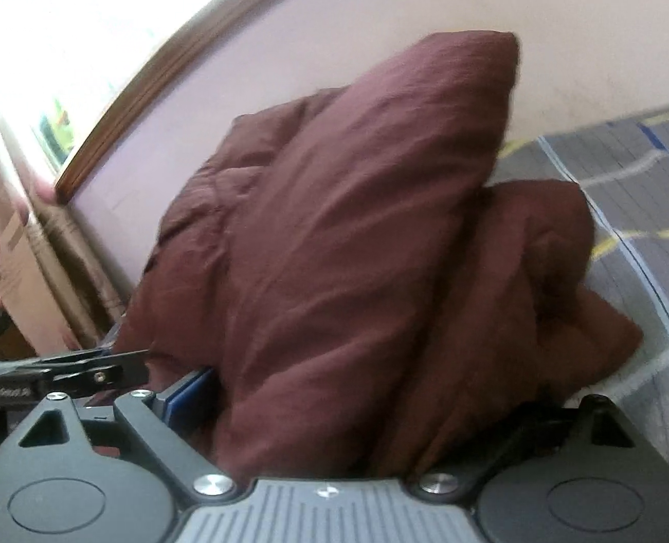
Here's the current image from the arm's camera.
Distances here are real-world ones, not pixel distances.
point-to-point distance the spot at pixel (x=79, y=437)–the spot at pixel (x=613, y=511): 104 millimeters
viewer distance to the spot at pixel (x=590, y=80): 343 millimeters
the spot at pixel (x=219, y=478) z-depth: 61 millimeters
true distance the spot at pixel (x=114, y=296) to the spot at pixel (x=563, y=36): 1091 millimeters
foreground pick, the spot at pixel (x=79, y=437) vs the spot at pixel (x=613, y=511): the spot at pixel (x=613, y=511)
